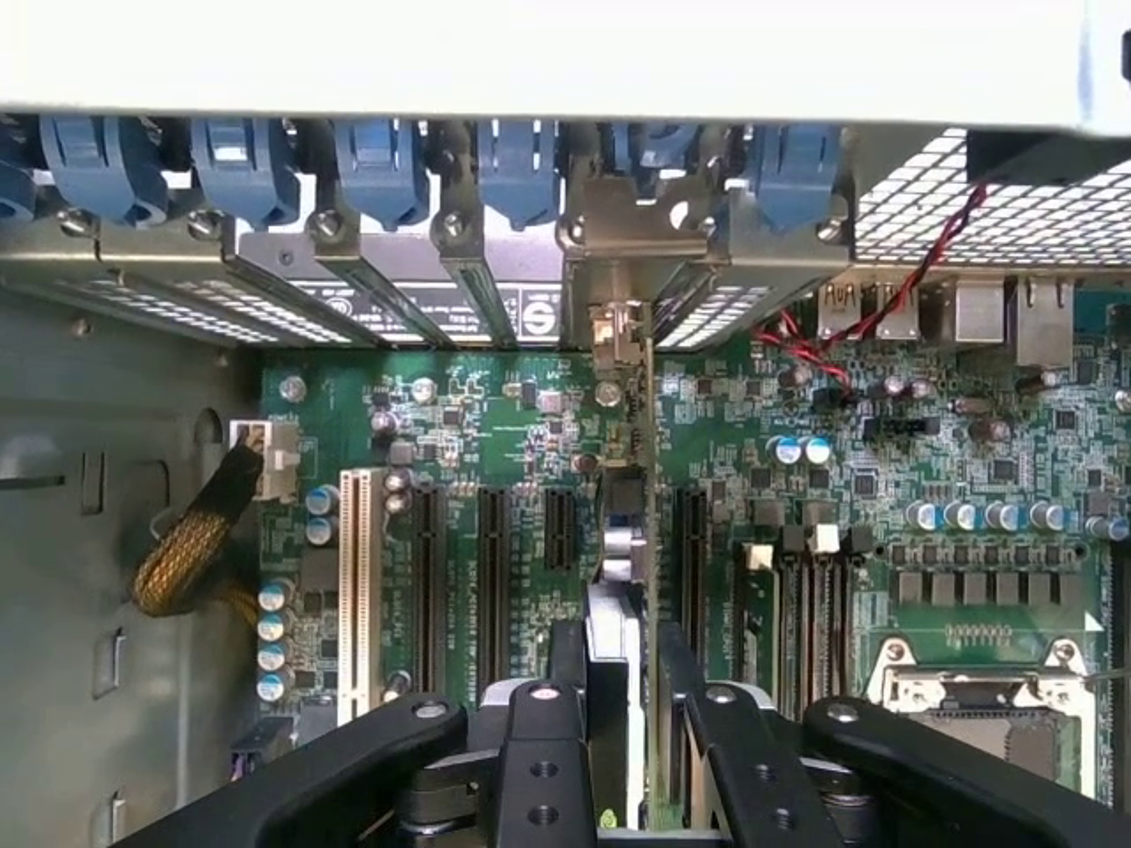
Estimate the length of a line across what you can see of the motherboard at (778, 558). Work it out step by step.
True span ≈ 27.4 cm
Edges: (261, 549), (1109, 564)
Apparent span = √((1109 - 261)² + (564 - 549)²) = 848 px
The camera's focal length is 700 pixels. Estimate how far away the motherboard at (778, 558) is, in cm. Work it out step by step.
Depth = focal length · true span / apparent span = 700 · 27.4 / 848 = 22.6 cm
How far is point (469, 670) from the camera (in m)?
0.22
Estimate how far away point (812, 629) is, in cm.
21.9
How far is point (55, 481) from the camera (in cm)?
14.2
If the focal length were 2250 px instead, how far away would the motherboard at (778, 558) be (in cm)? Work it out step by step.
Depth = focal length · true span / apparent span = 2250 · 27.4 / 848 = 72.7 cm
